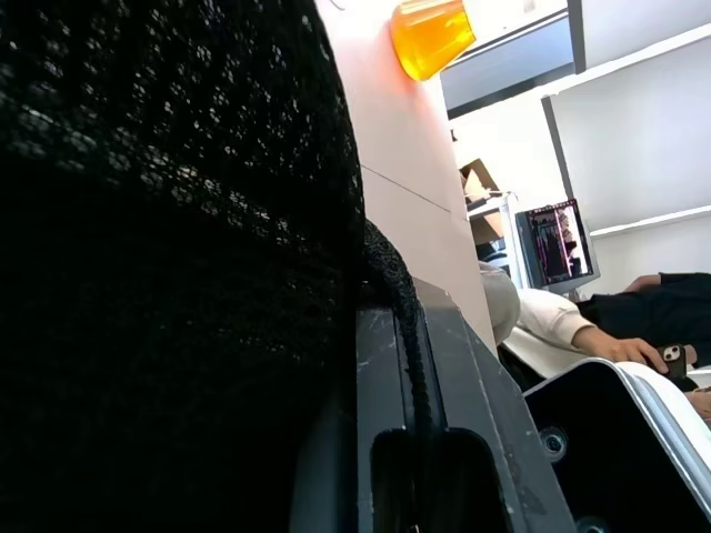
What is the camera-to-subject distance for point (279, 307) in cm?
6.3

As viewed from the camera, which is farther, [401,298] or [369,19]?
[369,19]

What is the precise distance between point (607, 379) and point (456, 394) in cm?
7.7

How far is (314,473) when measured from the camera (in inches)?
2.18

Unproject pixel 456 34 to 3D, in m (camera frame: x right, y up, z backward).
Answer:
(0.120, 0.286, -0.543)

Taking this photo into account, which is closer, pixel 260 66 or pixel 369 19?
pixel 260 66

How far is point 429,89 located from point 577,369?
62.4cm

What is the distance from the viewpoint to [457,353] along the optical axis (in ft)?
0.220

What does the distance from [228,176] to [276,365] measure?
2.8cm

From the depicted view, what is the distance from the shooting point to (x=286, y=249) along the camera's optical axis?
0.065 metres

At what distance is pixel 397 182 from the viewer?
0.457m

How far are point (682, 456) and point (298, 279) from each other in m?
0.098

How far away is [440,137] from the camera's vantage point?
657 millimetres

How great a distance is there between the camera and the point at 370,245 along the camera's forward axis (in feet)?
0.260

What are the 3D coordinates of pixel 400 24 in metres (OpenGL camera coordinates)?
(0.051, 0.297, -0.542)

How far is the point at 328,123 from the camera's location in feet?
0.207

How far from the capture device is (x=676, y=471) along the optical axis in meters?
0.102

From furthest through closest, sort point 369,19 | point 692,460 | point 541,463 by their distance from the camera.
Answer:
point 369,19 > point 692,460 > point 541,463

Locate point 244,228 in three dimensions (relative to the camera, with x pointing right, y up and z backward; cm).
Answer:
(-1.6, 0.5, -6.2)

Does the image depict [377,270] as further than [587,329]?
No

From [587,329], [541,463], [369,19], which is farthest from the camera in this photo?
[587,329]

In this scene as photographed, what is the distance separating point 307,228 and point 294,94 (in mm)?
19
